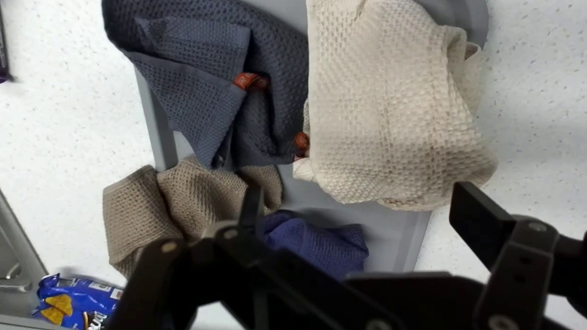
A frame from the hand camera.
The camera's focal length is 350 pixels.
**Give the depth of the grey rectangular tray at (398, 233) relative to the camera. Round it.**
42 cm

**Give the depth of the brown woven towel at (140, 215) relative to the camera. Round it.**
37 cm

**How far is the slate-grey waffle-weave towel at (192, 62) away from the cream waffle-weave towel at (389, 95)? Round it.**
17 cm

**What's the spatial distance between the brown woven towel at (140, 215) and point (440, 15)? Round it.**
34 cm

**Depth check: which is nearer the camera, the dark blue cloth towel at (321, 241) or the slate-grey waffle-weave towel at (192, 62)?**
the slate-grey waffle-weave towel

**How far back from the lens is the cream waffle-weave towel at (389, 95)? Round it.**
24 cm

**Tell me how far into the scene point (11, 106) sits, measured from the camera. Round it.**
39 cm

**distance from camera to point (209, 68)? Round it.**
30 cm

